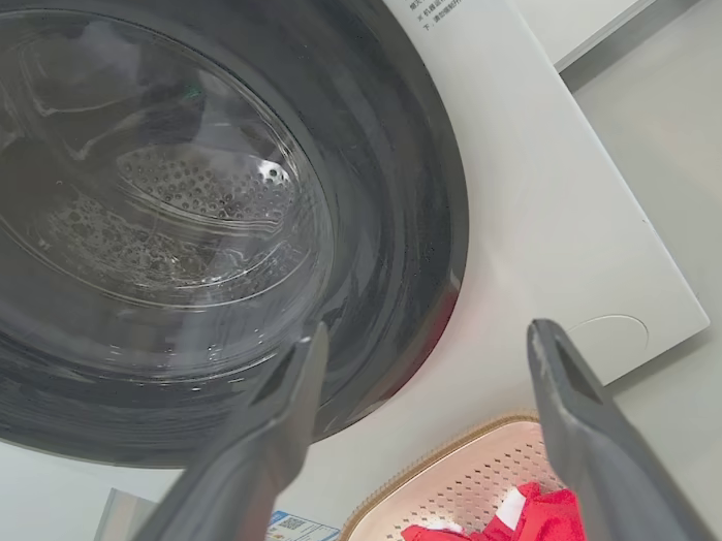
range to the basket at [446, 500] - 51.6 cm
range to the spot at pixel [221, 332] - 49.1 cm
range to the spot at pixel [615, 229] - 41.8 cm
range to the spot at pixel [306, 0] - 31.2 cm
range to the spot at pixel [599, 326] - 47.9 cm
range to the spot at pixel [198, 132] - 41.8 cm
